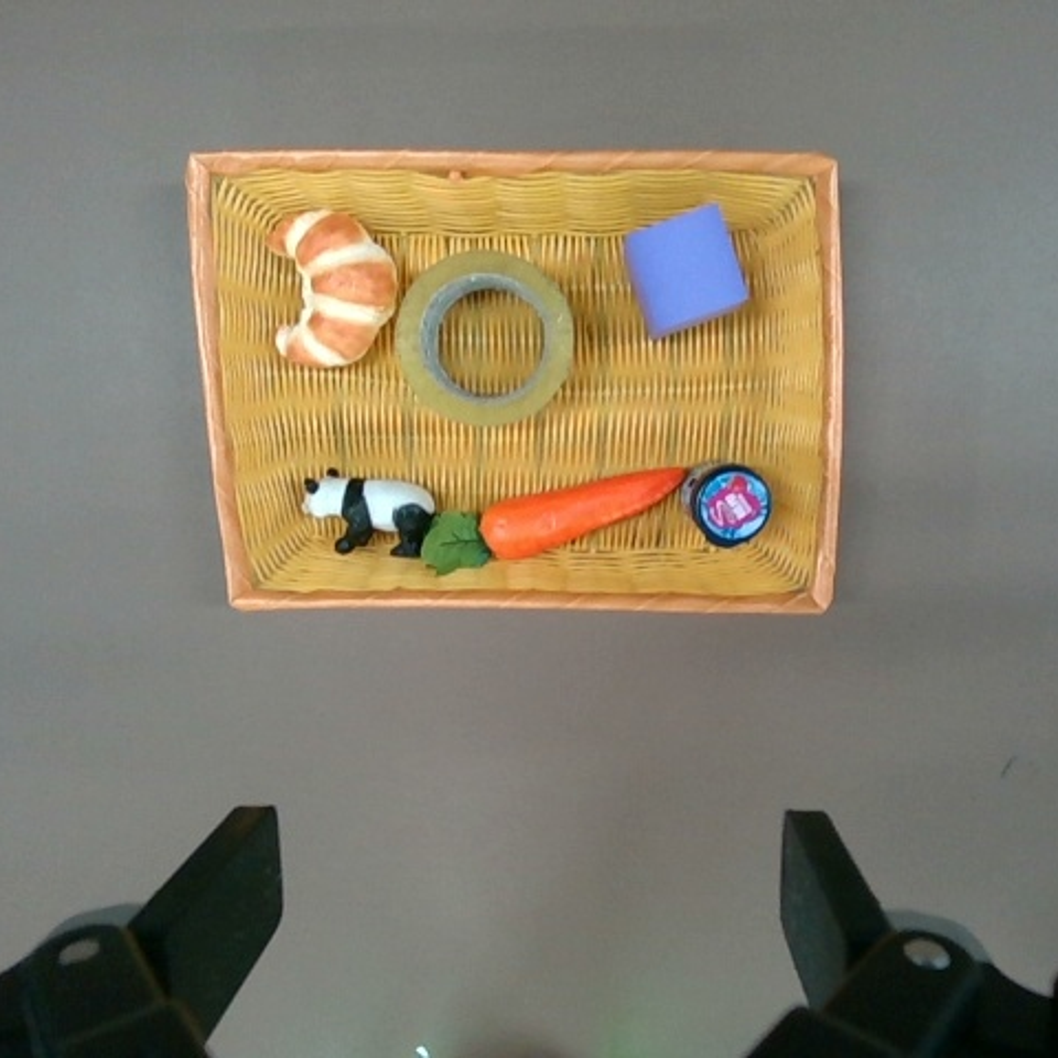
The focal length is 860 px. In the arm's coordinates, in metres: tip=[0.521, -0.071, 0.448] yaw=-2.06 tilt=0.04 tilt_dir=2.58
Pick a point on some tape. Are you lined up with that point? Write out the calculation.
Tape: at (481, 270)
Spot straight below the gripper: (572, 544)
Error right in the image: about -0.053 m
Error up in the image: about 0.181 m
Image right, in the arm's axes = (cos(yaw), sin(yaw)) = (cos(-2.06), sin(-2.06)) = (-0.470, -0.883)
Image up, in the arm's axes = (-sin(yaw), cos(yaw)) = (0.883, -0.470)
Move = error right * image right + error up * image up = -0.053 * (-0.470, -0.883) + 0.181 * (0.883, -0.470) = (0.185, -0.038) m
New position = tip + move = (0.521, -0.071) + (0.185, -0.038) = (0.706, -0.109) m
Length of the move = sqrt(0.185^2 + (-0.038)^2) = 0.189 m
Lined up (within 0.02 m)? 0.189 >= 0.02, so no
